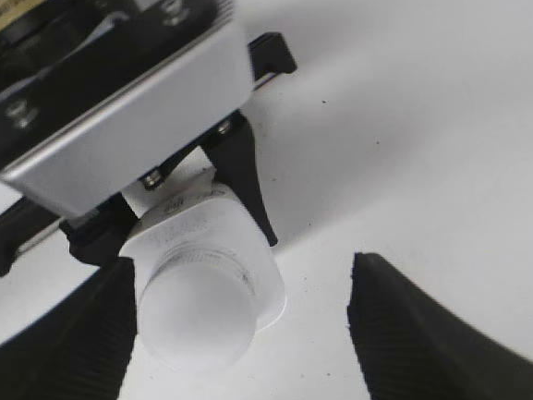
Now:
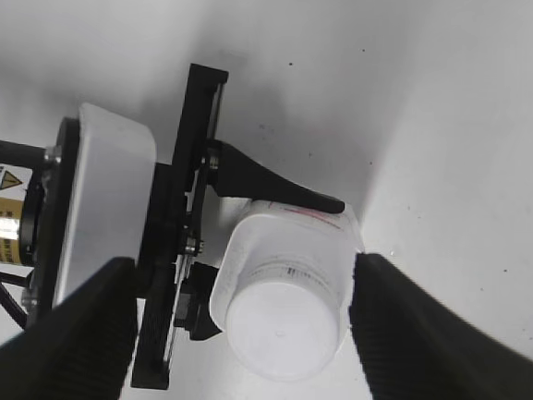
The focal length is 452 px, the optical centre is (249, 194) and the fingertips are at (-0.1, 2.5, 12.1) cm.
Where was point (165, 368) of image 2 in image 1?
[14, 256]
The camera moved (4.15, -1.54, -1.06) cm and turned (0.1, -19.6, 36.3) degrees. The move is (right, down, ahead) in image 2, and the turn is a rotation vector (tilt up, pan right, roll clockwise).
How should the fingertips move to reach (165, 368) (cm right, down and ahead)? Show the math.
Same point in image 1: (14, 256)
Lens distortion: small
Without the rotation = (14, 256) rotated by (-0.1, 19.6, -36.3) degrees = (250, 322)
Parallax in x = 250 - 165 = 85 px
Pixels from centre = 250 - 249 = 1 px
Depth = (focal length × move right - pixels from centre × move ahead) / parallax = (452 × 4.15 - 1 × (-1.06)) / 85 = (1875.8 - (-1.06)) / 85 = 1876.86 / 85 = 22.1 cm
Right of the camera = (x - centre x) × depth / focal length = (165 - 249) × 22.1 / 452 = -4.1 cm
Down from the camera = (y - centre y) × depth / focal length = (368 - 194) × 22.1 / 452 = 8.5 cm
From the fingertips = (right, down, depth) - fingertips = (-4.1, 8.5, 22.1) - (-0.1, 2.5, 12.1) = (-4.0, 6.0, 10.0) cm
Would the fingertips close on that exact spot? no
